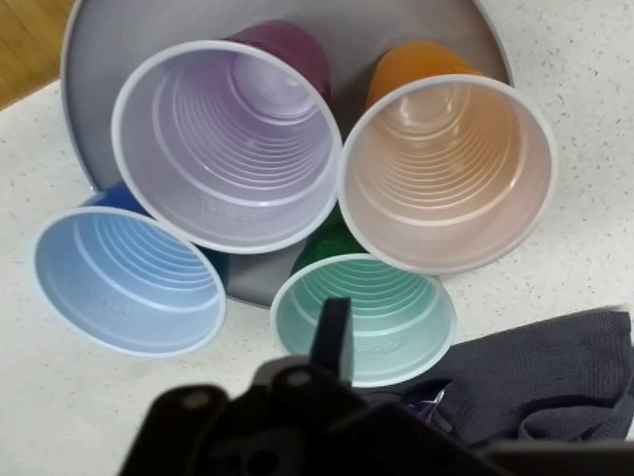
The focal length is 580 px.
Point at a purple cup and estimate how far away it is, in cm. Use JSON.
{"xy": [226, 138], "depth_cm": 31.3}
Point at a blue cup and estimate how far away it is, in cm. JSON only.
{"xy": [130, 281], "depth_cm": 32.6}
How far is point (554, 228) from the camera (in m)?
0.400
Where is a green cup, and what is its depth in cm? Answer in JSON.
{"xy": [403, 309], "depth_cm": 33.7}
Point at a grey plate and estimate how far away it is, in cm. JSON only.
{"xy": [145, 10], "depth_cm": 31.4}
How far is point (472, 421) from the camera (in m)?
0.494
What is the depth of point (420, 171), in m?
0.317
